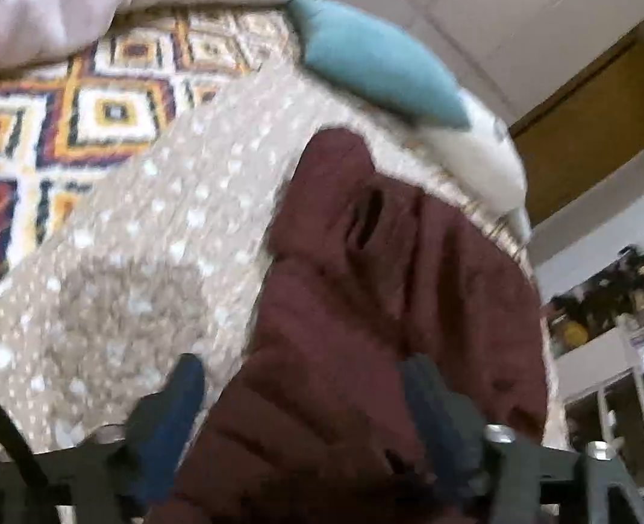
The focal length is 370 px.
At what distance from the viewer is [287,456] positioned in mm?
205

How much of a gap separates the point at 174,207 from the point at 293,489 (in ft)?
0.741

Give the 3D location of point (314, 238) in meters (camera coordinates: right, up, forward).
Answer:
(-0.006, 0.020, 0.313)

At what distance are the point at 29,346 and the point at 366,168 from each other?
34.1cm

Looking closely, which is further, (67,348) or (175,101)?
(175,101)

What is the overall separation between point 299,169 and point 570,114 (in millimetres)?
2972

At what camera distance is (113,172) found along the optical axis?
25.7 centimetres

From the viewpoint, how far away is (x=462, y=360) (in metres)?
0.320

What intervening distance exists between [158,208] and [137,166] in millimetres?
47

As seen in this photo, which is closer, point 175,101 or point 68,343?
point 68,343

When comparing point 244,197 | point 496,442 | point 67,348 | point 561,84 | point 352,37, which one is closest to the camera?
point 496,442

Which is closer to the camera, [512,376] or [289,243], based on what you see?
[289,243]

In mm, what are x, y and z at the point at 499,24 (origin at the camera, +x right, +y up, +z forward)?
(975, 1281, 1538)

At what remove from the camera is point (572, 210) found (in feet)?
9.234

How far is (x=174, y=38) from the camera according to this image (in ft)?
1.405

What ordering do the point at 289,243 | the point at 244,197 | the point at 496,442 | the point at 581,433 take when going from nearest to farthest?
the point at 496,442, the point at 289,243, the point at 244,197, the point at 581,433

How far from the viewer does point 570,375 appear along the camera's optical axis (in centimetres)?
160.7

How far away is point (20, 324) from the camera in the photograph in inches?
6.24

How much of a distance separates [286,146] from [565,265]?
9.928 feet

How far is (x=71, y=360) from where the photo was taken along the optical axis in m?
0.172

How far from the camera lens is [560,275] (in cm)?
263.1

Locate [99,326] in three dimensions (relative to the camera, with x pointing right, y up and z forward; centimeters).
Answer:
(-13.5, -3.9, 19.4)

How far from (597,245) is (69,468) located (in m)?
3.324
